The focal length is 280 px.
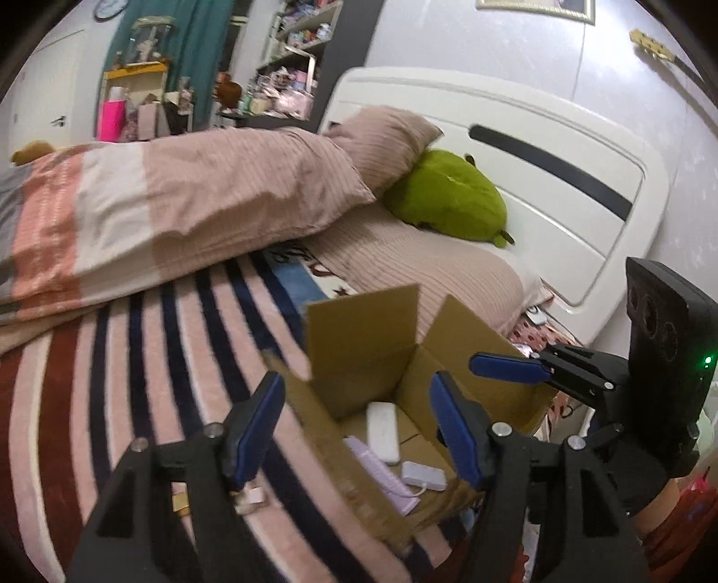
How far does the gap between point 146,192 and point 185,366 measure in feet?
1.024

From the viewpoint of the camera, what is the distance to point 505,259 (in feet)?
1.832

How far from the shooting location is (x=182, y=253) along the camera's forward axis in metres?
0.398

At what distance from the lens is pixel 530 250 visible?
61.4cm

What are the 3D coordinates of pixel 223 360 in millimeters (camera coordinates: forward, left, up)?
(344, 185, -79)

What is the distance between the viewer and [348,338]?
24.6 cm

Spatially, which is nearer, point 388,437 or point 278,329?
point 388,437

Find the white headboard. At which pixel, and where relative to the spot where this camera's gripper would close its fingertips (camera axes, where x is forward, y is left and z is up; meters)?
(515, 148), offset (0.453, -0.441, 0.466)

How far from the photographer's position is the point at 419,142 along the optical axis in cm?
58.2

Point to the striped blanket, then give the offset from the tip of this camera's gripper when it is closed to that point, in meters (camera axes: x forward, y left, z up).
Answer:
[134, 358], offset (0.163, 0.321, -0.045)

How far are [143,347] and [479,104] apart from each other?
102.6 cm

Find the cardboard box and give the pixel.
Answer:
(359, 358)

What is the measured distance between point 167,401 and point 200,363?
0.077 meters

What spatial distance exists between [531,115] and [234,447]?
2.919 ft

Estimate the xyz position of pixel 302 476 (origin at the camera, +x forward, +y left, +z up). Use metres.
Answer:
(0.249, 0.059, -0.186)

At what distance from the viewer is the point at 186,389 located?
0.952ft

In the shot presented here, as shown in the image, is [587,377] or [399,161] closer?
[587,377]

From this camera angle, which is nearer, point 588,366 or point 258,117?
point 588,366

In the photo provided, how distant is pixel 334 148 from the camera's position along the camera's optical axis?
0.496m

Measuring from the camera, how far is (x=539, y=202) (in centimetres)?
56.9
